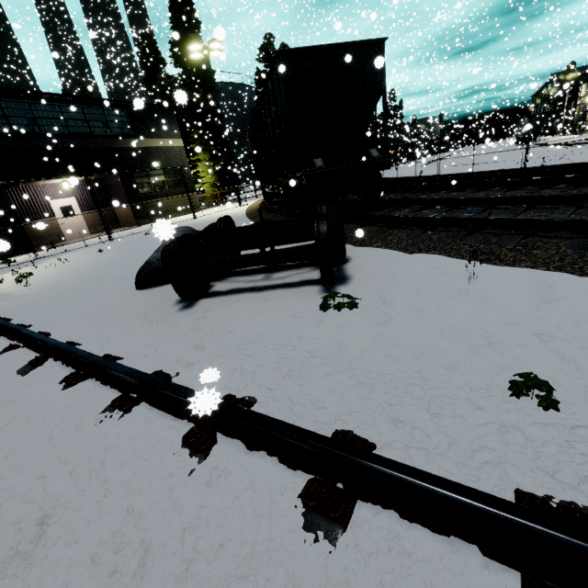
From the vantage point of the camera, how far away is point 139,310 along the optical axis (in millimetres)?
4496

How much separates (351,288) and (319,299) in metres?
0.47

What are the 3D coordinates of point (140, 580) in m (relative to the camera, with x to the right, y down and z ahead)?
(-0.63, 1.17, 1.21)

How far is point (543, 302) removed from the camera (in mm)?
2836

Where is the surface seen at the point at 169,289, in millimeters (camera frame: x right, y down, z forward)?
(-2221, -74, 5246)

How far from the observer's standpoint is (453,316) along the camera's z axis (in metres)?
2.88

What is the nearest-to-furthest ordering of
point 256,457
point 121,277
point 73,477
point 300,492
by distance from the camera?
1. point 300,492
2. point 256,457
3. point 73,477
4. point 121,277

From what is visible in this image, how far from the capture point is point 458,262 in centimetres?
418

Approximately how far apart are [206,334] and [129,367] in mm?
1024

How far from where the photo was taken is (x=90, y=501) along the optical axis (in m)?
1.57

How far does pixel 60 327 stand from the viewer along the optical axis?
399 centimetres

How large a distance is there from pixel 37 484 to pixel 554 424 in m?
2.94

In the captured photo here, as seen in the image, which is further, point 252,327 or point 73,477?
point 252,327

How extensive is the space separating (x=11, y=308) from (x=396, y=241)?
729 cm

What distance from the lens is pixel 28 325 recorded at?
429 centimetres

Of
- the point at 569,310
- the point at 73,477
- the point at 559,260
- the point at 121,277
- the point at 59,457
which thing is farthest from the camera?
the point at 121,277

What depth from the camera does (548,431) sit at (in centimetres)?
154

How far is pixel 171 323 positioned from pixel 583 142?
35.1 m

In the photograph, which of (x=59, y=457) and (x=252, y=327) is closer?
(x=59, y=457)

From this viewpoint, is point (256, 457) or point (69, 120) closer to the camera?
point (256, 457)

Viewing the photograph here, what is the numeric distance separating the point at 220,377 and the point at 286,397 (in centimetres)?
61

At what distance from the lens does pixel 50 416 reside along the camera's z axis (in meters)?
2.28

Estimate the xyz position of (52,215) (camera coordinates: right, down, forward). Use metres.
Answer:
(-14.83, -4.83, 18.08)
